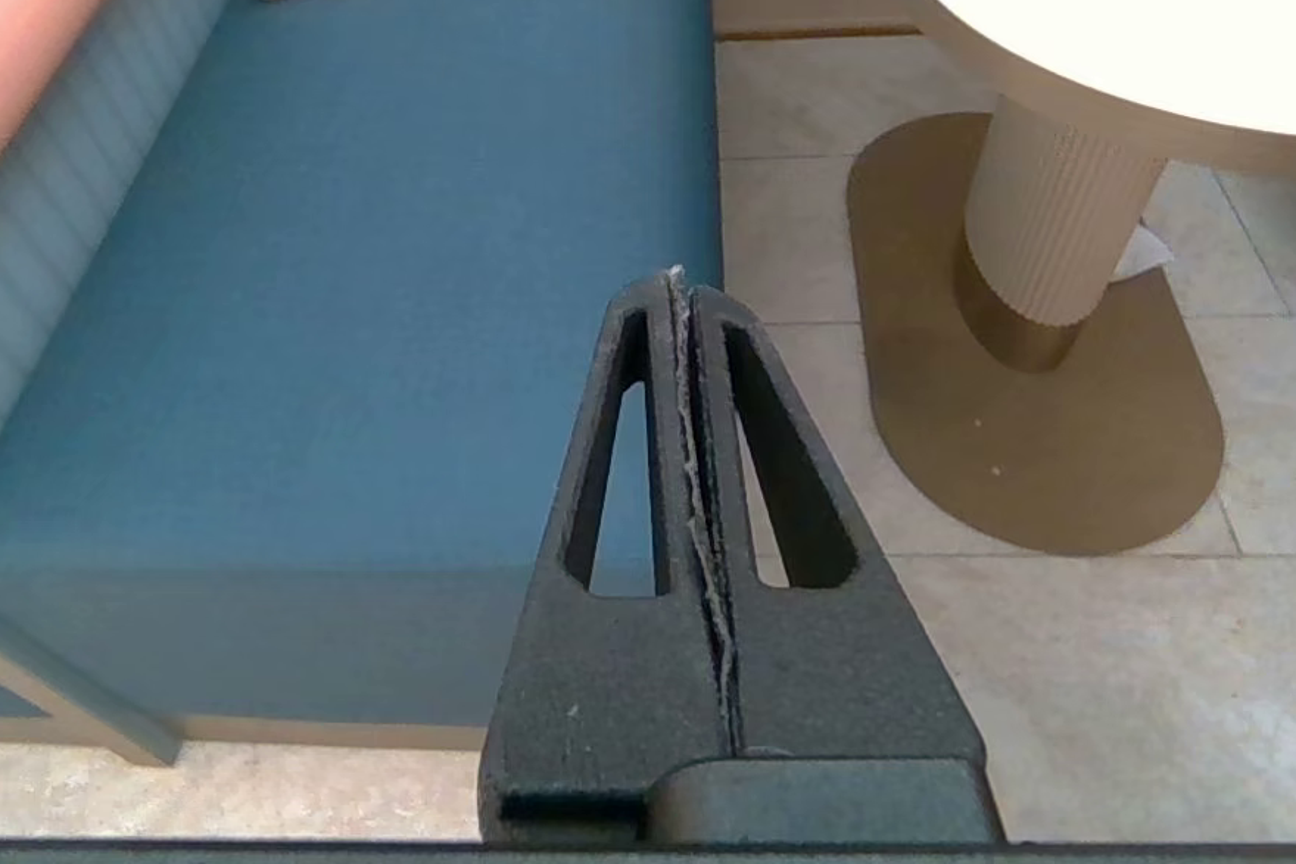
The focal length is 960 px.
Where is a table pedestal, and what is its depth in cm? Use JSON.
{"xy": [1044, 409], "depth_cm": 106.3}
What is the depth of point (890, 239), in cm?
124.3
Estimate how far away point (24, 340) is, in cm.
67.2
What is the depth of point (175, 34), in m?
0.87
